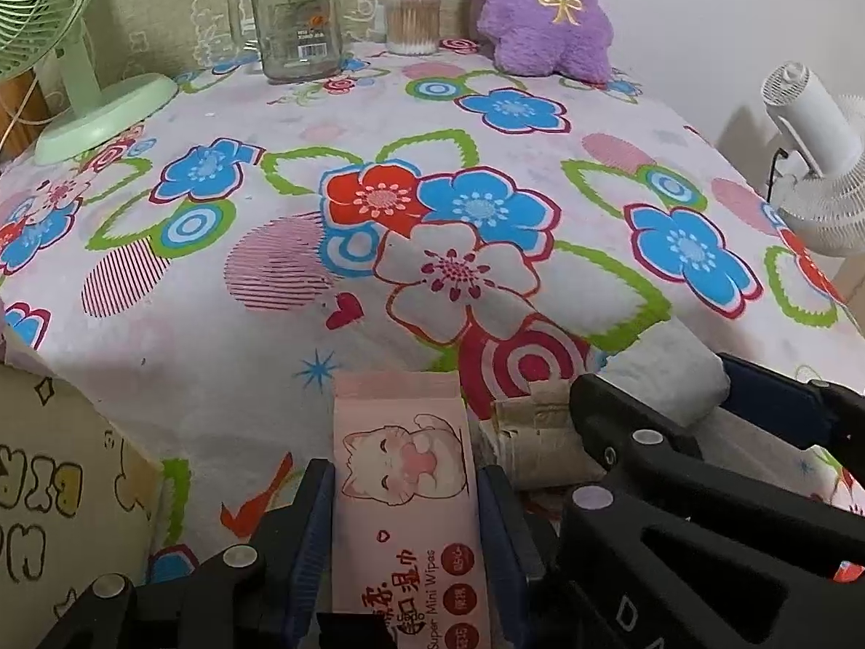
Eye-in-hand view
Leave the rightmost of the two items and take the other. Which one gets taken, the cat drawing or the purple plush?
The cat drawing

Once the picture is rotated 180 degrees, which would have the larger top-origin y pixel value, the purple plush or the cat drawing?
The purple plush

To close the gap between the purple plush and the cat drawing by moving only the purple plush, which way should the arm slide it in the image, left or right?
Left

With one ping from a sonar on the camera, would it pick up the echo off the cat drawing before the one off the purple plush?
Yes

